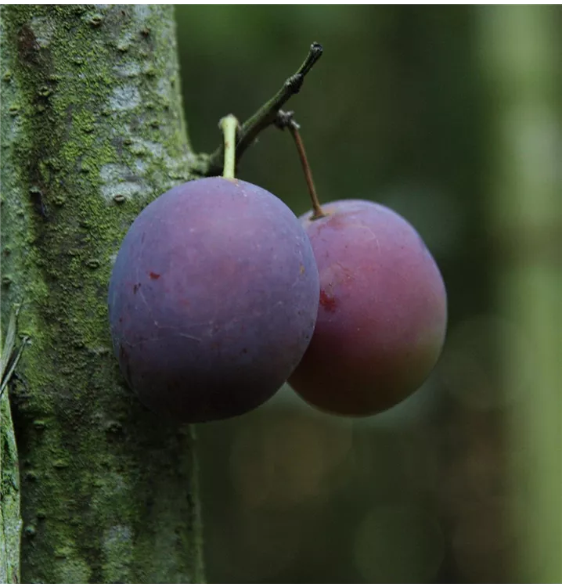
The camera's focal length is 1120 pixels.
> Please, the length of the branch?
Around 0.030 meters.
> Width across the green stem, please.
Around 0.002 meters.
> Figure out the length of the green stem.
Around 0.012 meters.
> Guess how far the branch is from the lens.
Around 0.197 meters.
